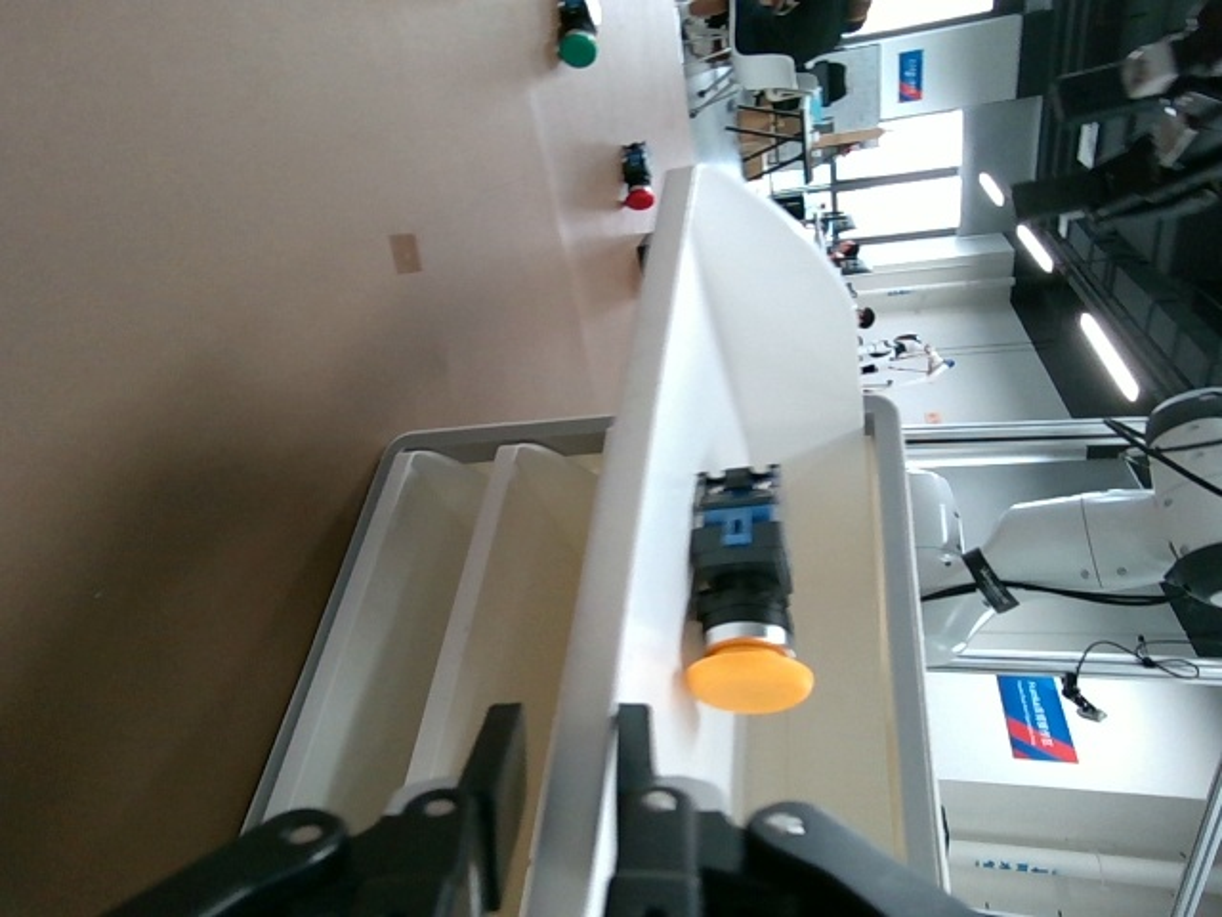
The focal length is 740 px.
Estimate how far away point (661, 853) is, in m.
0.103
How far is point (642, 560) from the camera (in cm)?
19.3
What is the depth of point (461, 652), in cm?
34.3
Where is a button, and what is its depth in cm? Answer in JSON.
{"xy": [745, 612], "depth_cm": 23.6}
